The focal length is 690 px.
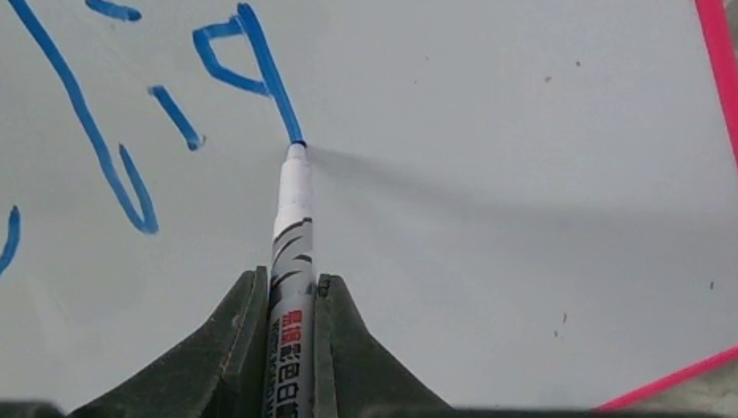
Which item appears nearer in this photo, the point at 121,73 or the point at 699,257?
the point at 121,73

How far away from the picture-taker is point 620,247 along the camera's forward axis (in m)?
0.227

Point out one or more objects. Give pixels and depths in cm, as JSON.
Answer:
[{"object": "grey marker", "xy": [290, 334], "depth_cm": 11.6}]

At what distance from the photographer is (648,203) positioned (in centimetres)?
21.7

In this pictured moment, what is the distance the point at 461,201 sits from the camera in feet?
0.669

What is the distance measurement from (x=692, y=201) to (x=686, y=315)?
5.4cm

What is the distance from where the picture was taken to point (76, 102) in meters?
0.165

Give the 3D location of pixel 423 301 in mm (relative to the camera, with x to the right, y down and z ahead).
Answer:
(17, 30, 228)

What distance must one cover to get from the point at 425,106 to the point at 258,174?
48 millimetres

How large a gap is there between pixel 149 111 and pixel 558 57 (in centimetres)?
10.6

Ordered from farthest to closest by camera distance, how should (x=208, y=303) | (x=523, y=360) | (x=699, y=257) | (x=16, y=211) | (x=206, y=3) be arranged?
(x=523, y=360)
(x=699, y=257)
(x=208, y=303)
(x=16, y=211)
(x=206, y=3)

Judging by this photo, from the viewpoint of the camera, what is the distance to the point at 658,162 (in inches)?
8.18

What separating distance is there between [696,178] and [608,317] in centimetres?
6.0

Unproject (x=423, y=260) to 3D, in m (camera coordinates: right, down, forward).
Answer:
(0.017, 0.016, 0.216)

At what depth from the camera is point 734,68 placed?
0.194 metres

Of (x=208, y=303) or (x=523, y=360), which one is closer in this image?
(x=208, y=303)

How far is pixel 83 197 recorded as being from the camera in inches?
7.13

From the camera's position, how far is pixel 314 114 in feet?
0.585
